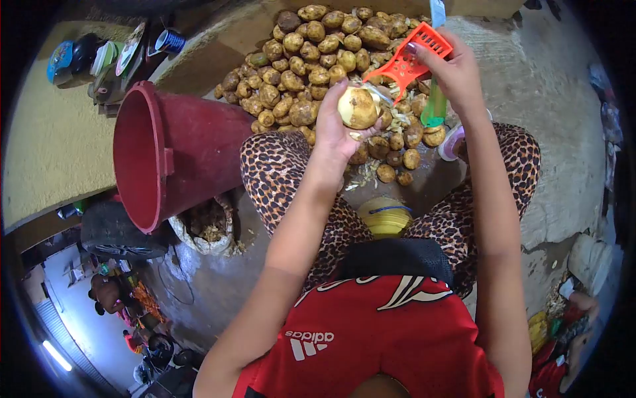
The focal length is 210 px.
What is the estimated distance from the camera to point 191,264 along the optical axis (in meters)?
1.188

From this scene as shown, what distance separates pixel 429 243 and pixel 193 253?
1.352 metres

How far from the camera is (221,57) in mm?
582

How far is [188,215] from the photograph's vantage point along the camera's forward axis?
90.3 cm

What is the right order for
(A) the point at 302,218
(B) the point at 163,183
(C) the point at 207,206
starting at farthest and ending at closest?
1. (C) the point at 207,206
2. (B) the point at 163,183
3. (A) the point at 302,218

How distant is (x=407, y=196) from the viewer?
72.9 centimetres

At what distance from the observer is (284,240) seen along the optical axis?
0.306 m

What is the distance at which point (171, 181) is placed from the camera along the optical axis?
387 mm

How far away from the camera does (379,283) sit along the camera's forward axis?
23.8cm

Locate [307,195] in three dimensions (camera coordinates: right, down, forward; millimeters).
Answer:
(-13, -3, 299)

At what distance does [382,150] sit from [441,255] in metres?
0.453

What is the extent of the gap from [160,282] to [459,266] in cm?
229.3

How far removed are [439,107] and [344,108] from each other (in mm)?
134

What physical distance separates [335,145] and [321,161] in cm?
3.0

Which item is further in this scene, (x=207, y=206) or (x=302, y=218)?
(x=207, y=206)

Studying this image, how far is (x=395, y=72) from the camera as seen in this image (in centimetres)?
21.2

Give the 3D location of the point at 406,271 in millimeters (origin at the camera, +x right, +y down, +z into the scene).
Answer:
(122, 100, 247)

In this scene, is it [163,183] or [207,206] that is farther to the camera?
[207,206]

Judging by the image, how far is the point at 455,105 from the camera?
0.178m

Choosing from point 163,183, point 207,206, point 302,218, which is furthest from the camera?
point 207,206

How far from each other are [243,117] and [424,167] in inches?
27.20

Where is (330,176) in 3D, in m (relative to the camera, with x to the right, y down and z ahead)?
(0.020, -0.030, 0.295)
